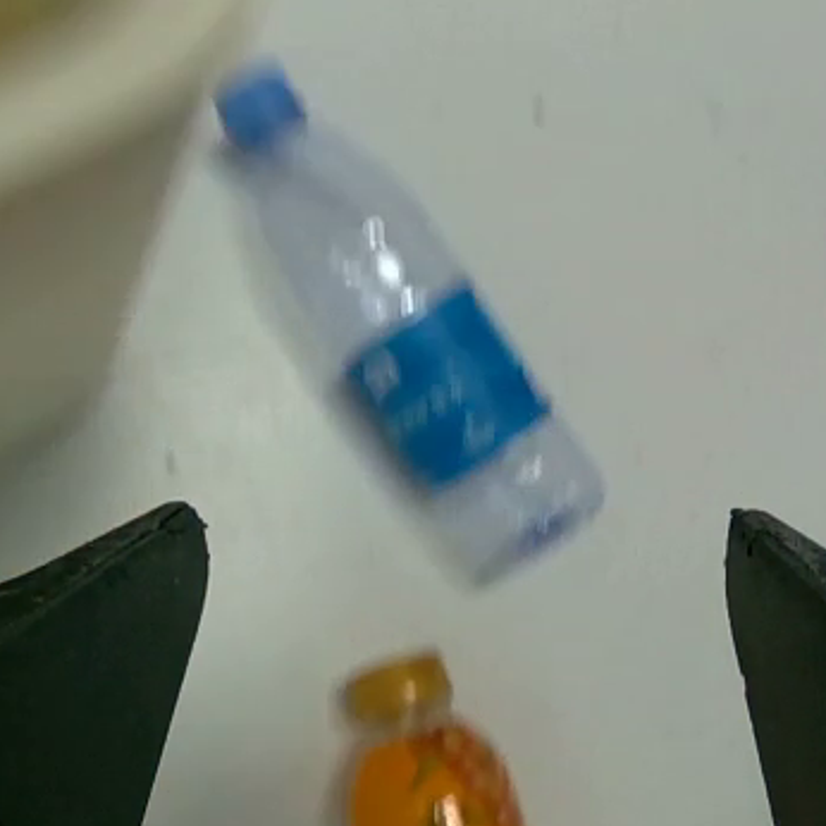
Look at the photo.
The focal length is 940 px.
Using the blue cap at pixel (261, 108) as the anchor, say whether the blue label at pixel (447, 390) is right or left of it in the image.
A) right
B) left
A)
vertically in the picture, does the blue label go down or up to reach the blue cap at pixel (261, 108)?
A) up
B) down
A)
